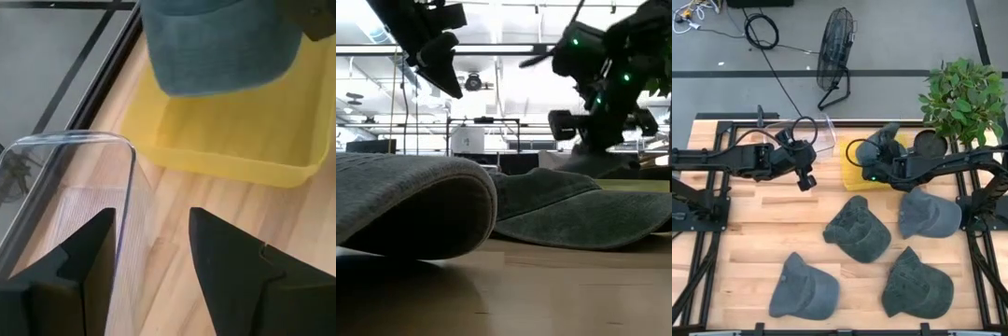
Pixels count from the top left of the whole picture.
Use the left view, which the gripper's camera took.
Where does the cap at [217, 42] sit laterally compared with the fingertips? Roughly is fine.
Roughly 7 cm right.
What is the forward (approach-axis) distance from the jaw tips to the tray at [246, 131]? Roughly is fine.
23 cm more.
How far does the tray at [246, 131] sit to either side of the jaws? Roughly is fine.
Best guess: 12 cm right.
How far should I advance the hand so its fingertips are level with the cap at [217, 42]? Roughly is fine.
About 18 cm along the axis.
